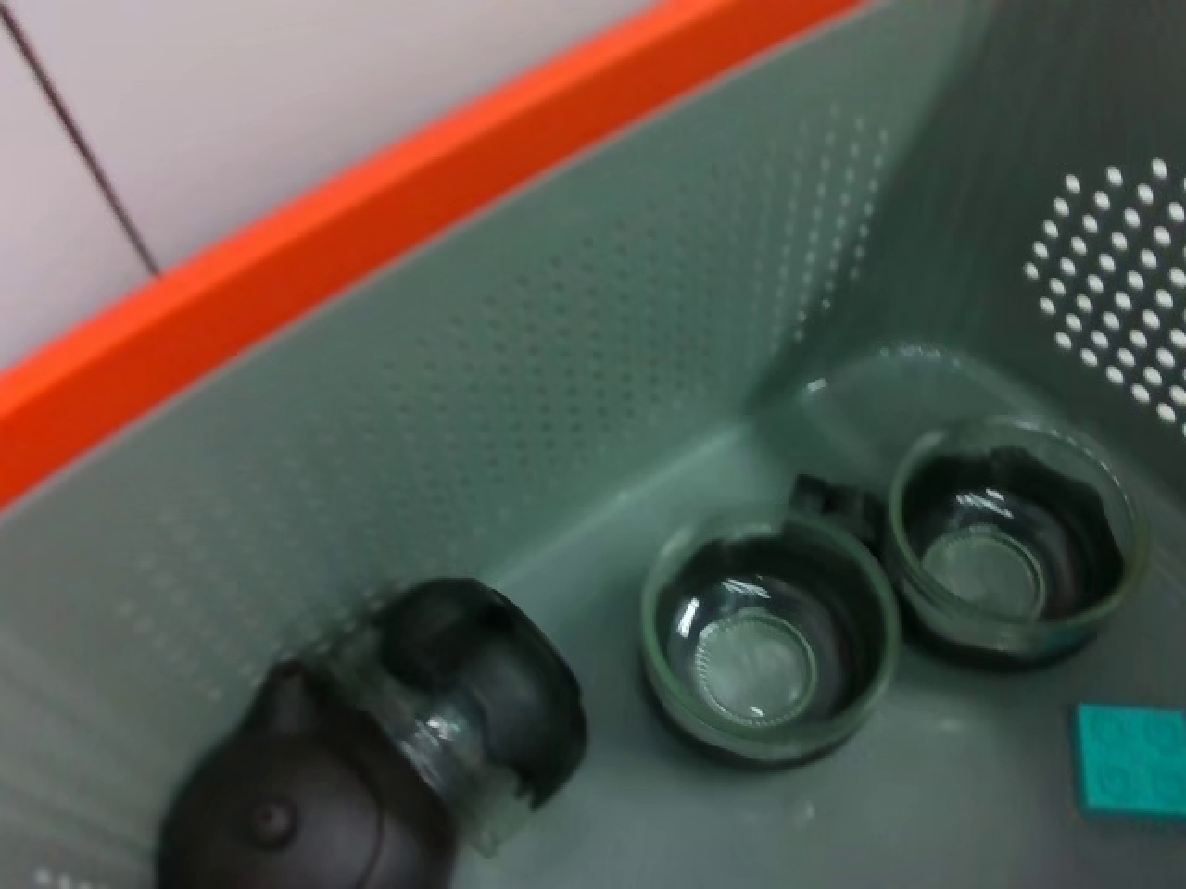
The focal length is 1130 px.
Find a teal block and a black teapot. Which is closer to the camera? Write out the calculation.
Teal block: at (1131, 758), depth ≈ 33.9 cm
Black teapot: at (351, 778), depth ≈ 30.7 cm
Comparison: 30.7 < 33.9
Answer: black teapot
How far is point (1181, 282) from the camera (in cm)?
33.3
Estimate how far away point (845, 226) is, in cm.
35.7
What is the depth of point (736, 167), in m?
0.30
